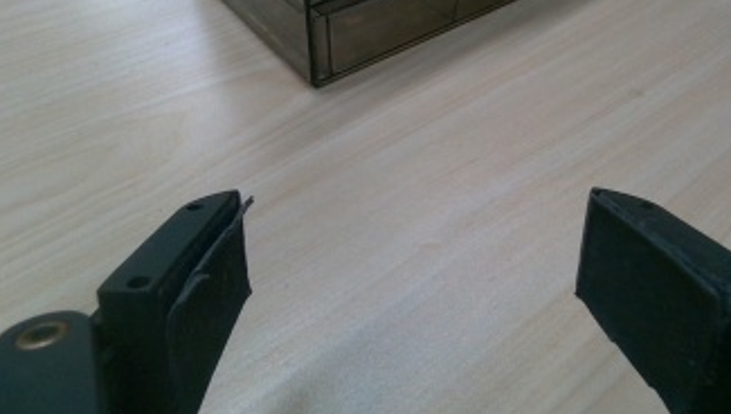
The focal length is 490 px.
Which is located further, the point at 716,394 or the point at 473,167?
the point at 473,167

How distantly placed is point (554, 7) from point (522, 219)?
141 millimetres

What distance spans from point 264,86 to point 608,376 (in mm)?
168

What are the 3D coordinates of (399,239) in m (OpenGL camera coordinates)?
(0.012, -0.011, -0.168)

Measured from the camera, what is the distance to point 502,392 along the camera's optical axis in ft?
0.458

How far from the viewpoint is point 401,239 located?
0.168m

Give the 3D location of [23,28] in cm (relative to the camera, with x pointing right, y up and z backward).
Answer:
(-16.5, 8.7, -23.2)

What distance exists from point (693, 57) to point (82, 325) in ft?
0.889

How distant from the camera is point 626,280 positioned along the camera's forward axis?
3.30 inches

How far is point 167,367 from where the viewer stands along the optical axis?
2.65 inches

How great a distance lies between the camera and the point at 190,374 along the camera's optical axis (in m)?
0.074

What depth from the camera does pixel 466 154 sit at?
0.191 m

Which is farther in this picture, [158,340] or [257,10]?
[257,10]

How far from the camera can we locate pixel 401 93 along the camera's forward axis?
0.211 m

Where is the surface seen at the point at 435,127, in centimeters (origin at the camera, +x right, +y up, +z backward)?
(2.9, 3.3, -20.0)

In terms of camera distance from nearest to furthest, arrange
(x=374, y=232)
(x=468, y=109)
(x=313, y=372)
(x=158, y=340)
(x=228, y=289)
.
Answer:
1. (x=158, y=340)
2. (x=228, y=289)
3. (x=313, y=372)
4. (x=374, y=232)
5. (x=468, y=109)

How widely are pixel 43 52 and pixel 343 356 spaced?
19.8cm

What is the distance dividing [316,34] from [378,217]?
0.076m

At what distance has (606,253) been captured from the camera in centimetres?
8.9

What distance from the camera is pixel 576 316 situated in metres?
0.153

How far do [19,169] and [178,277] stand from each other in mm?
153

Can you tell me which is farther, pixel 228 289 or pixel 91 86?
pixel 91 86

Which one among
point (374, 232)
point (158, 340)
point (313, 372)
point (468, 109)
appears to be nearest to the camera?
point (158, 340)
